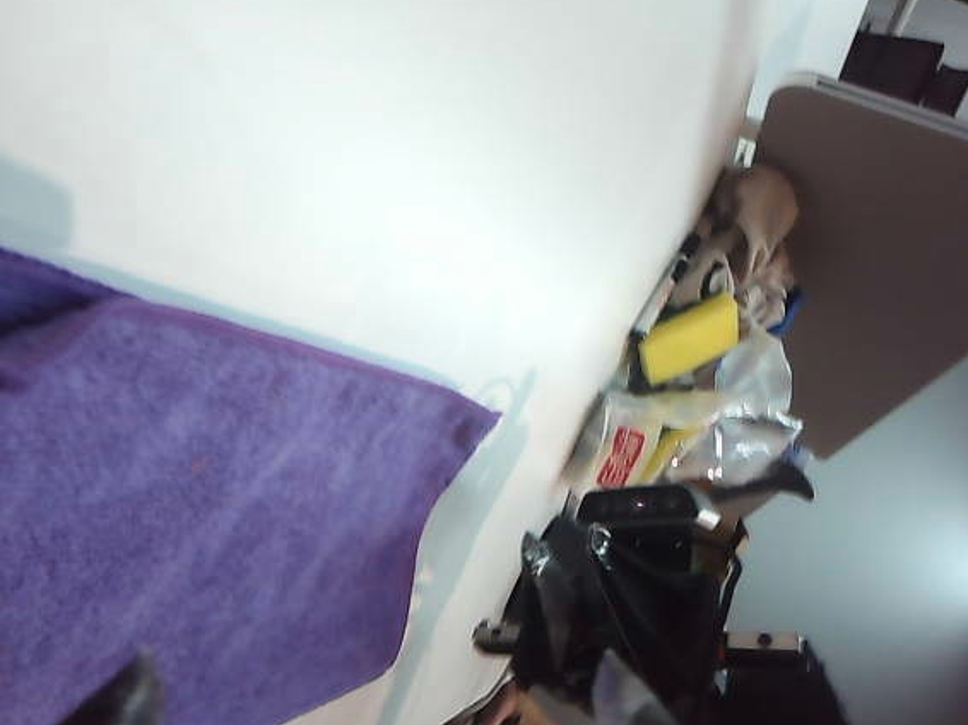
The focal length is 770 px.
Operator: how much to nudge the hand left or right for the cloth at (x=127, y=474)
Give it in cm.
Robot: Left 6.3 centimetres.
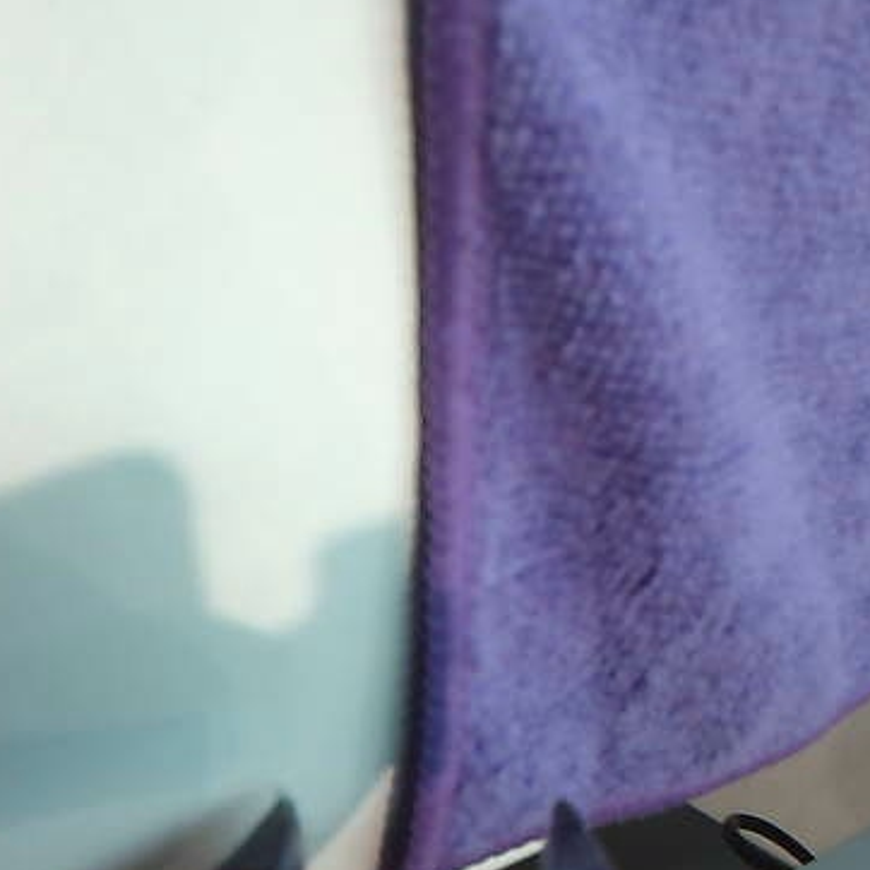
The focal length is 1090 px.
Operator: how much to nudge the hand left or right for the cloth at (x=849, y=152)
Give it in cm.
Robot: Right 4.8 centimetres.
